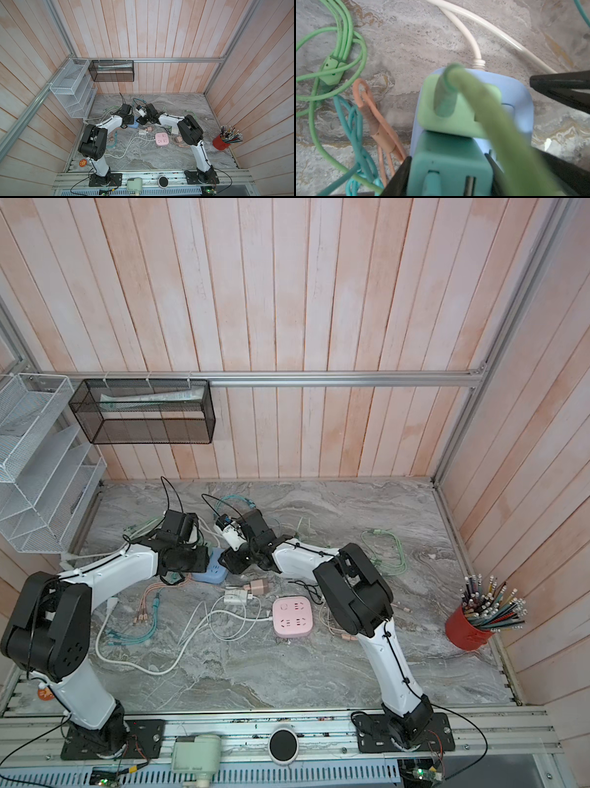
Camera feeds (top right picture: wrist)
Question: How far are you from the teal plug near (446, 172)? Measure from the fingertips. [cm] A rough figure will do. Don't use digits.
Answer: Three centimetres

